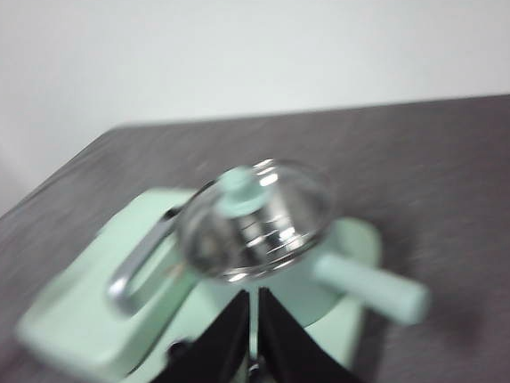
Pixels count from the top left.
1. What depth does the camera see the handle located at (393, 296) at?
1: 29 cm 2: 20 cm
1
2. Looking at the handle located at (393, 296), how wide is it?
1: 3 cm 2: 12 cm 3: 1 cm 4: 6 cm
1
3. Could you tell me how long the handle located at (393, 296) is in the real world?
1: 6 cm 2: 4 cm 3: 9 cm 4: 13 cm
3
